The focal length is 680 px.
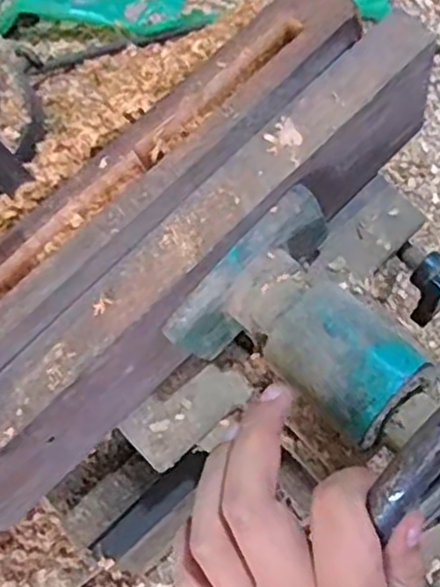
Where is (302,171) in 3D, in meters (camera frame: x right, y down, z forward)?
(0.042, -0.059, 0.339)

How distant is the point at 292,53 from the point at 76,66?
9.14 inches

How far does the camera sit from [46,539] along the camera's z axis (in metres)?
0.511

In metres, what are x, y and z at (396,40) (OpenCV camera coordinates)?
(0.091, -0.128, 0.346)

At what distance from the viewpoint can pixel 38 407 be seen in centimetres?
31.8

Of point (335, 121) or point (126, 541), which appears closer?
point (335, 121)

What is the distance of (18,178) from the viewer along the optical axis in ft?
0.926

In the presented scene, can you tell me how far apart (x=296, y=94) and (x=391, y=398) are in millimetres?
156

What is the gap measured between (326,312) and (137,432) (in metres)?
0.142

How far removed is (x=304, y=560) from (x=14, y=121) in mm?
292

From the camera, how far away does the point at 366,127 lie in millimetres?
359

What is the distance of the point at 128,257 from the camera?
333 millimetres

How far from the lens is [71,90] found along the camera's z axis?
48.5 cm

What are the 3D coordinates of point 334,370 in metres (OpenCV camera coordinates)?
(0.052, 0.035, 0.300)

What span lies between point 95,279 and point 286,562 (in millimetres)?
152

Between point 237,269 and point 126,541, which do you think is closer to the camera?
point 237,269

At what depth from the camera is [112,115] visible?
0.346 meters

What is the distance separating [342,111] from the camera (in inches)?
13.37

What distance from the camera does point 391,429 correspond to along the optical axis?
11.51 inches

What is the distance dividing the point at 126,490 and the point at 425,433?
239 mm
